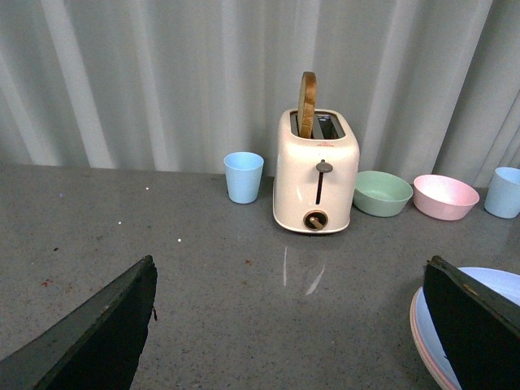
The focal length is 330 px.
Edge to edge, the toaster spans 12.6cm.
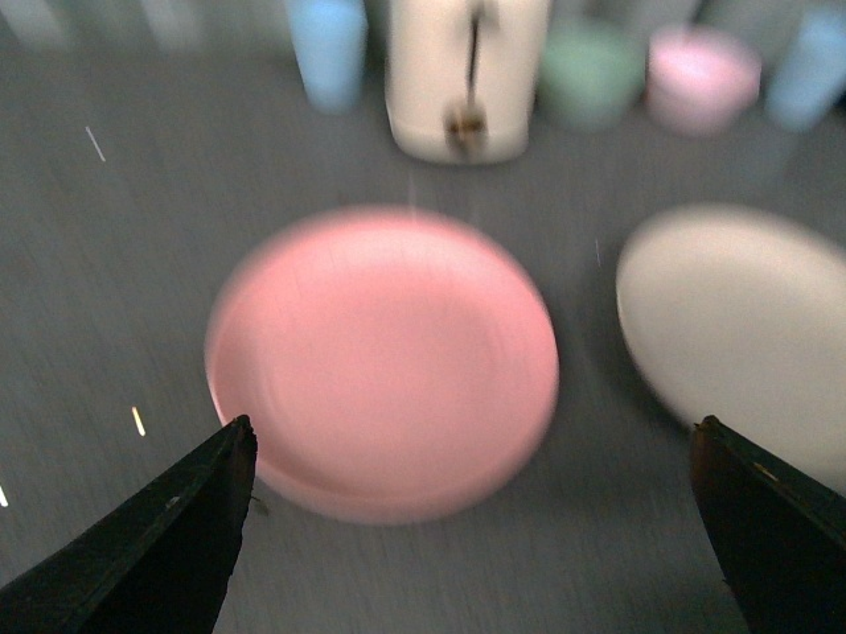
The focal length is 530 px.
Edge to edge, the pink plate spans 23.0cm.
